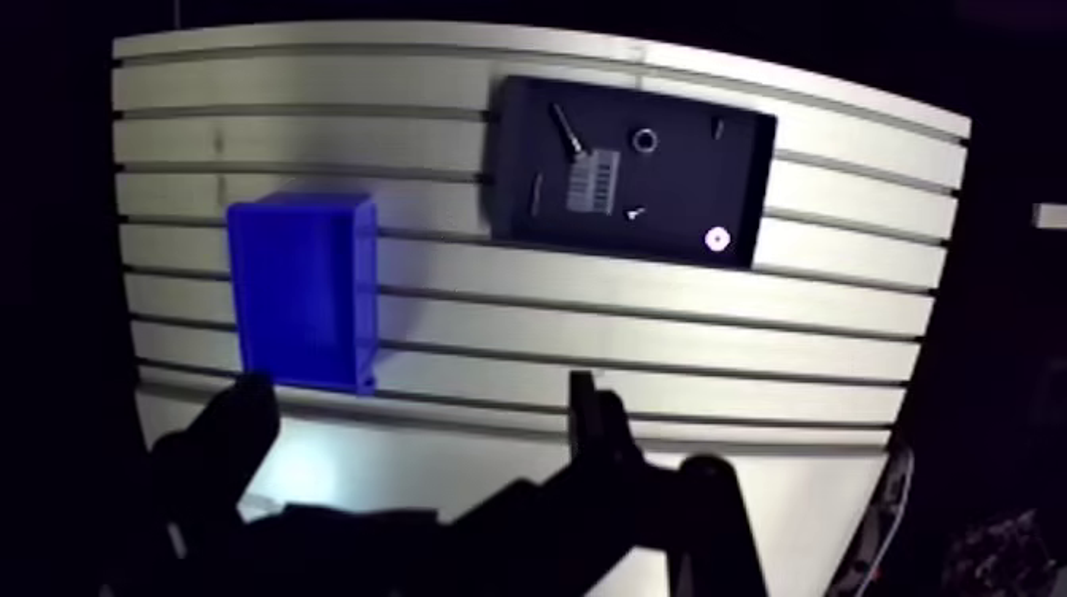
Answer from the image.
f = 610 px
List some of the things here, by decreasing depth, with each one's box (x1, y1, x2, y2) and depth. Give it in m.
blue plastic bin: [227, 194, 378, 394]; 0.496 m
black tray: [491, 78, 776, 267]; 0.465 m

